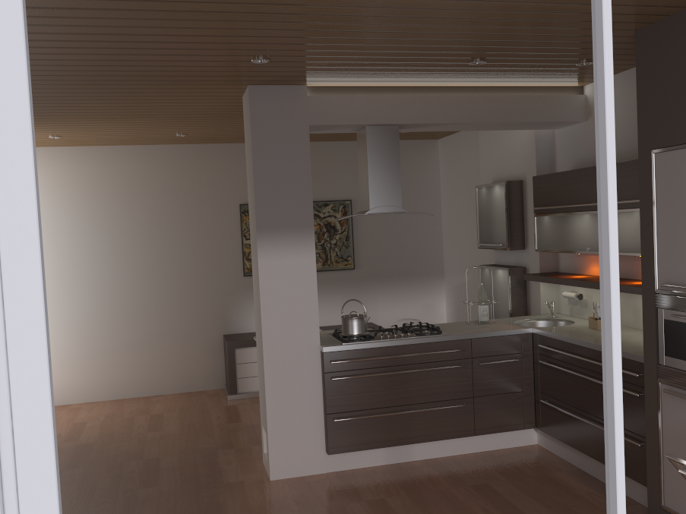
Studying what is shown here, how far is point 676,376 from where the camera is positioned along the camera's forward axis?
3511 millimetres

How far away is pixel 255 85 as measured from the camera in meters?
4.53

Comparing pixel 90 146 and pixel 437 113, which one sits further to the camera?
pixel 90 146

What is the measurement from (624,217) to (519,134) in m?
1.76

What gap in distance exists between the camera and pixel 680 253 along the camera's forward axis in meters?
3.45

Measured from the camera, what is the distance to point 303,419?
4.67 metres

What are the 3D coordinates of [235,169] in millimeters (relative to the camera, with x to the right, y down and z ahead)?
(-1180, -962, 7415)

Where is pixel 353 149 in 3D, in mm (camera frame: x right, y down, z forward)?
(121, -1236, 7729)

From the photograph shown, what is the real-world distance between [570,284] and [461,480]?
5.32 ft

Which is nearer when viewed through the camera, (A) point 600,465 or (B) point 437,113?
(A) point 600,465

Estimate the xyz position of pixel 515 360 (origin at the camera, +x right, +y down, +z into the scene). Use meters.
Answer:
(1.26, 0.76, 4.93)

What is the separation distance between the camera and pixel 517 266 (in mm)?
5993

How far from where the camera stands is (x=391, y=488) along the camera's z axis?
4392 mm

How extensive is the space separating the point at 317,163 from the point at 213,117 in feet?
6.94

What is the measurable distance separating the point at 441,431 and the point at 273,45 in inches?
114

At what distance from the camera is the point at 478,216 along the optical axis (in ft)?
20.8

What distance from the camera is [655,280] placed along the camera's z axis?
11.9 ft

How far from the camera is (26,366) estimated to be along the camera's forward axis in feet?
3.49

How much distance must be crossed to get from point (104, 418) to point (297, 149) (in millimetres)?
3537

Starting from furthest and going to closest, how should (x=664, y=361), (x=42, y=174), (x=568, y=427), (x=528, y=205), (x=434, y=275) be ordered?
(x=434, y=275)
(x=42, y=174)
(x=528, y=205)
(x=568, y=427)
(x=664, y=361)

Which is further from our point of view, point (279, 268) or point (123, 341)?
point (123, 341)

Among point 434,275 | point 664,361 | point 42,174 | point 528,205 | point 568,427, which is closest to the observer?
point 664,361

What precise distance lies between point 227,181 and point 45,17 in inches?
176
